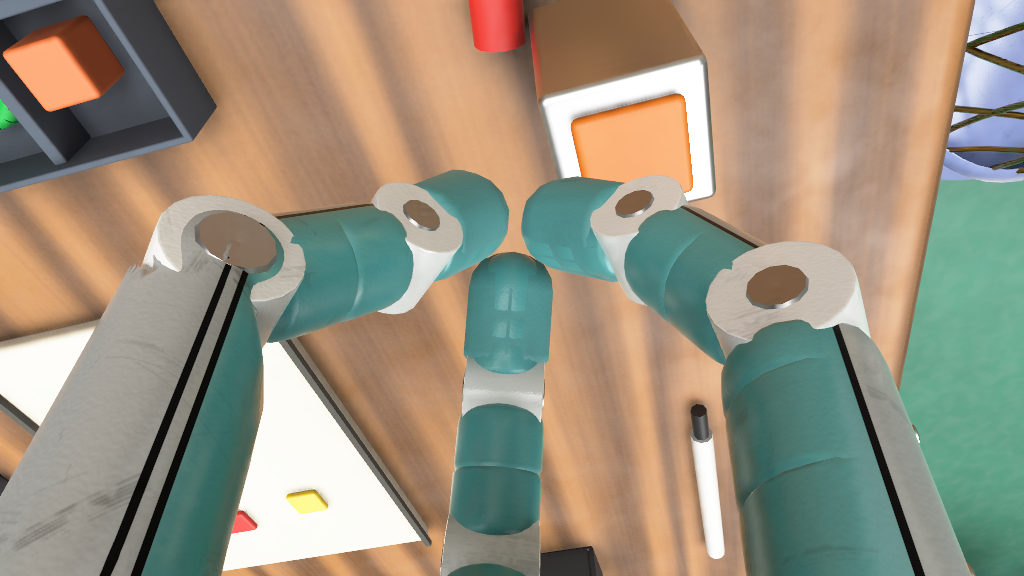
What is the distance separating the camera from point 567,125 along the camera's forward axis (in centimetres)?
19.7

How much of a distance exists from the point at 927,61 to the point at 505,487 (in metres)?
0.260

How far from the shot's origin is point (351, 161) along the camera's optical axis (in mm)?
294

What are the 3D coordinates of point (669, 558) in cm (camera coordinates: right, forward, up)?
(13.1, 54.5, -22.6)

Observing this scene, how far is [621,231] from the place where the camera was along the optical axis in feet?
0.344

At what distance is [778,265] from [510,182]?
227 mm

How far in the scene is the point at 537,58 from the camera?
21.4 cm

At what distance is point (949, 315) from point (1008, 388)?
1.293 ft

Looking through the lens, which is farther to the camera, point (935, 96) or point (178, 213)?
point (935, 96)

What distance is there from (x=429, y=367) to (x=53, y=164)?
206 mm

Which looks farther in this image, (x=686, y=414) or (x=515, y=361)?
(x=686, y=414)

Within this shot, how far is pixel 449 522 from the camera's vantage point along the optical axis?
4.84 inches

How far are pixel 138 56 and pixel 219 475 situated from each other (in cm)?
22.3

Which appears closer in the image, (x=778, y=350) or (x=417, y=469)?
(x=778, y=350)

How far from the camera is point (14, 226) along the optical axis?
313 mm

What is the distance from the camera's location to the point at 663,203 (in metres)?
0.105

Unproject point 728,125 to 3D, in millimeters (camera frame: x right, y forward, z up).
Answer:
(95, 286, 71)

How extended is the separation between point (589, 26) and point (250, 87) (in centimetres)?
14.3

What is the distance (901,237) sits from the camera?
32.8cm

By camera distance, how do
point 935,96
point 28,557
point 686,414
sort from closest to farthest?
1. point 28,557
2. point 935,96
3. point 686,414

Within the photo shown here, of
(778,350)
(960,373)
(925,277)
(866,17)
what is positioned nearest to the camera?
(778,350)

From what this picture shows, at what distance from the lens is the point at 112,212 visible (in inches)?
12.18

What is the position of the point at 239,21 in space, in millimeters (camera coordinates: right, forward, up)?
(-105, 253, 103)
